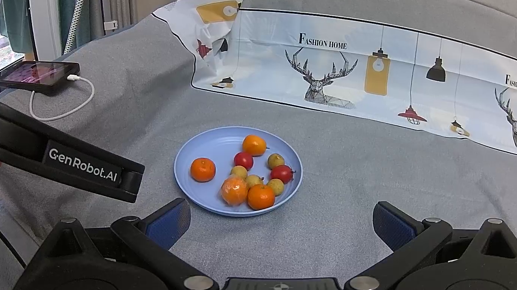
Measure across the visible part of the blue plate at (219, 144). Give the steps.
Actual span ≈ 19.1 cm
Edges: (174, 171), (302, 171)
Apparent span = 302 - 174 = 128 px
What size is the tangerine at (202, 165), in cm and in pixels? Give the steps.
Actual span ≈ 3.5 cm
Edges: (202, 157), (202, 182)
Apparent span = 182 - 157 = 25 px
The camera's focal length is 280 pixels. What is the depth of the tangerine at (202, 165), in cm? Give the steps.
Depth = focal length × actual span / apparent span = 280 × 3.5 / 25 = 39.2 cm
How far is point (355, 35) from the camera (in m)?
0.670
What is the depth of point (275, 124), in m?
0.557
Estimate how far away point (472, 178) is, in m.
0.461
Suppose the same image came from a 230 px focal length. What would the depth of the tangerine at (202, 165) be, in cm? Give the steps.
Depth = focal length × actual span / apparent span = 230 × 3.5 / 25 = 32.2 cm
